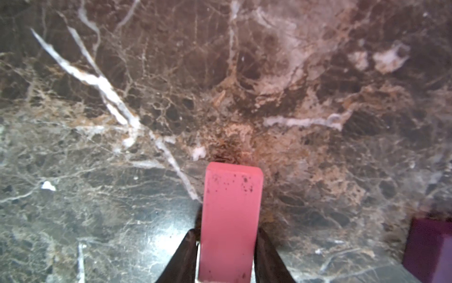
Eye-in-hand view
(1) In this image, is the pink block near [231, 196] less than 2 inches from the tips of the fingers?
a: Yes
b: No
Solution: a: Yes
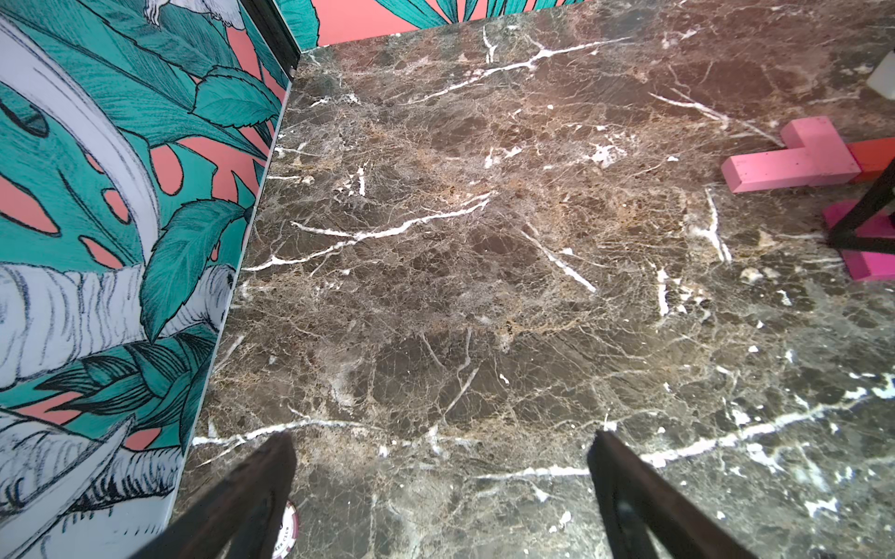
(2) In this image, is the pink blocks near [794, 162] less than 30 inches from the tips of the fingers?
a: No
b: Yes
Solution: b: Yes
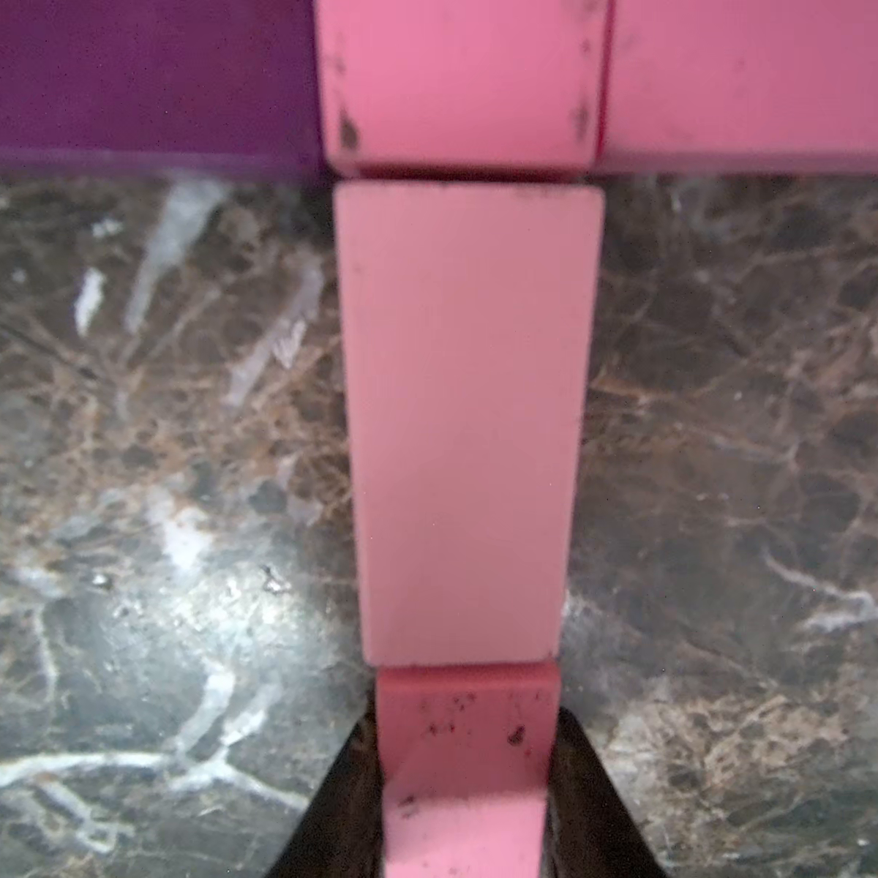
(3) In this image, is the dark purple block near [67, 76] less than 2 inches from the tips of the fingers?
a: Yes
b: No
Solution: b: No
